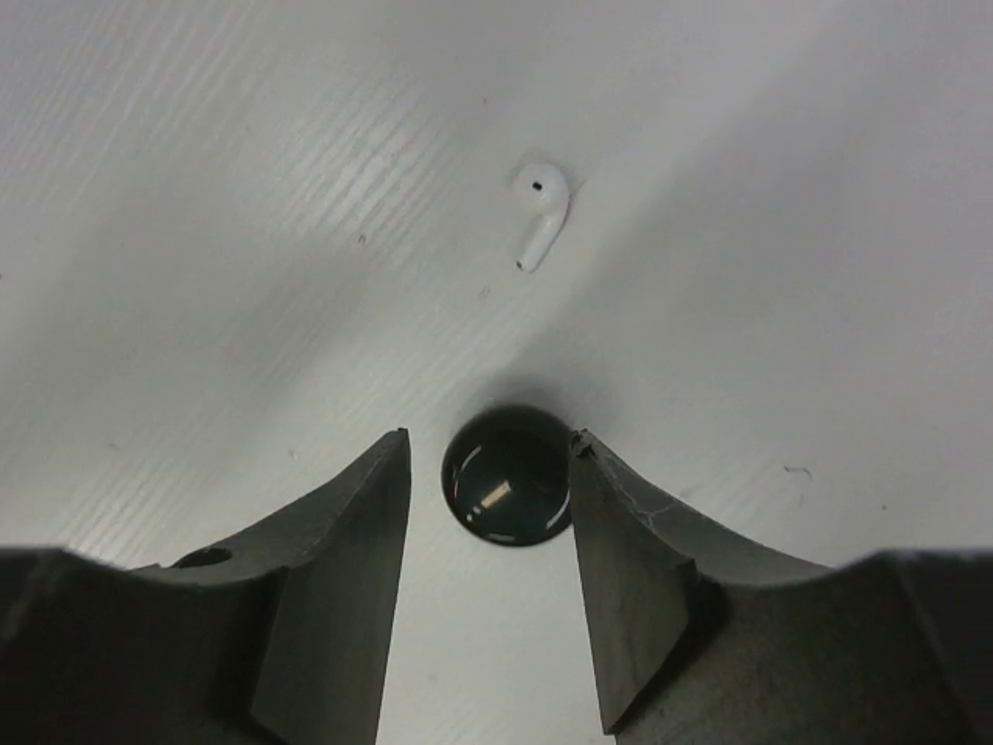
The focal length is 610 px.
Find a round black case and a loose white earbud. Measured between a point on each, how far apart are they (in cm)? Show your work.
Round black case: at (508, 477), depth: about 19.5 cm
Loose white earbud: at (539, 211), depth: about 18.9 cm
Offset in the image plane: about 8.4 cm
Depth offset = 19.5 - 18.9 = 0.6 cm
Total distance = sqrt(offset in the image plane^2 + depth offset^2) = sqrt(8.4^2 + 0.6^2) = 8.4 cm
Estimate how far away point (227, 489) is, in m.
0.221
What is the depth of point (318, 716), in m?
0.078
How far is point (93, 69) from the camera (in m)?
0.185
